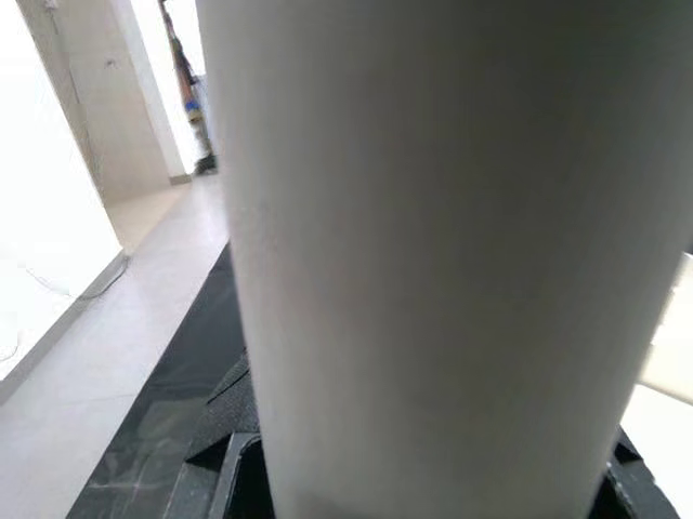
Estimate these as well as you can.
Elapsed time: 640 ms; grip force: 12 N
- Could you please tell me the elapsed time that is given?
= 640 ms
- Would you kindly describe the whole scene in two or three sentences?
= A smooth, pale grey column-like object stands very close to the camera and blocks much of the view, with black gripper parts visible near the bottom. To the left are a dark, shiny surface, a light floor and a bright white panel with a thin cable near its base. Farther back there are pale walls and a narrow opening with some blurry, colourful items.
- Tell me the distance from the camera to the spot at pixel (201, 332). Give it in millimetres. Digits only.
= 371
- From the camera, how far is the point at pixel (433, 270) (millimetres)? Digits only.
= 47
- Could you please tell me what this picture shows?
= A large, smooth, pale grey cylindrical object fills most of the view, with dark gripper parts at the bottom and a pale floor and walls behind it.
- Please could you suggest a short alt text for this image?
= Pale grey cylinder close to a gripper
